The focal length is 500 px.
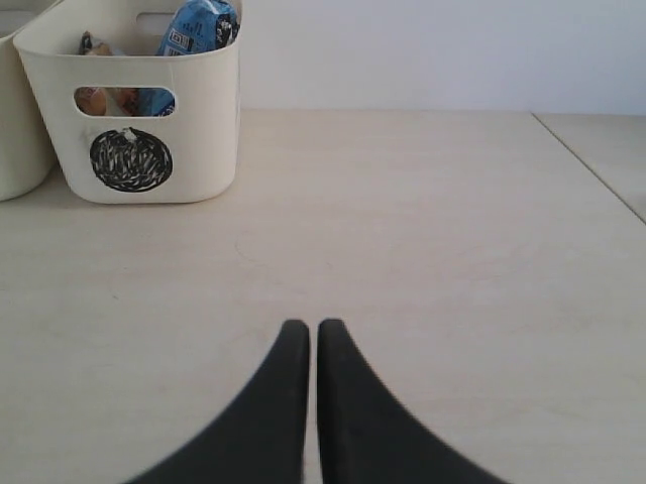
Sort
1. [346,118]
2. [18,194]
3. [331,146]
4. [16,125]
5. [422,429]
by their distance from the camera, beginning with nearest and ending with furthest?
[422,429] < [16,125] < [18,194] < [331,146] < [346,118]

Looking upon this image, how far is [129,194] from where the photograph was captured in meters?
0.459

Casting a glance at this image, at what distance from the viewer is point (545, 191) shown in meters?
0.527

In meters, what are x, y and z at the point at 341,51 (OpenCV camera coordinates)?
(0.026, -0.212, 0.625)

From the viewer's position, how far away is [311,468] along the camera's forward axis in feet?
0.894

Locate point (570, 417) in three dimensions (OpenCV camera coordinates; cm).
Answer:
(15.3, 12.1, 30.8)

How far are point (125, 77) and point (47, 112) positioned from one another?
79 millimetres

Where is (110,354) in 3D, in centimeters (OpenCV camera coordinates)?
(-14.0, 8.9, 33.3)

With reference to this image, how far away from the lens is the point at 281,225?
45.8cm

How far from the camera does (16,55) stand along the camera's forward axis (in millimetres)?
408

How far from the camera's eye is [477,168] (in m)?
0.559

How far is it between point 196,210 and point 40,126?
0.160 meters

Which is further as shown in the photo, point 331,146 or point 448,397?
point 331,146

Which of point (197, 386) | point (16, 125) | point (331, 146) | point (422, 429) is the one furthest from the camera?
point (331, 146)

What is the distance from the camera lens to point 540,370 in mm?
336

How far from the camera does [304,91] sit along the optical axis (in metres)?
0.654

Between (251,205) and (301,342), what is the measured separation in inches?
15.22

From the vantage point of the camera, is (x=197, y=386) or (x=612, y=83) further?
(x=612, y=83)

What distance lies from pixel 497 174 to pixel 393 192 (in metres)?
0.127

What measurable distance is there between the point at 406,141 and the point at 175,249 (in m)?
0.317

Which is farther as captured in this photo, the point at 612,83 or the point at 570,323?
the point at 612,83

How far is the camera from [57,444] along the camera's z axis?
0.923 feet

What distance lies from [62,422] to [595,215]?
1.579 ft
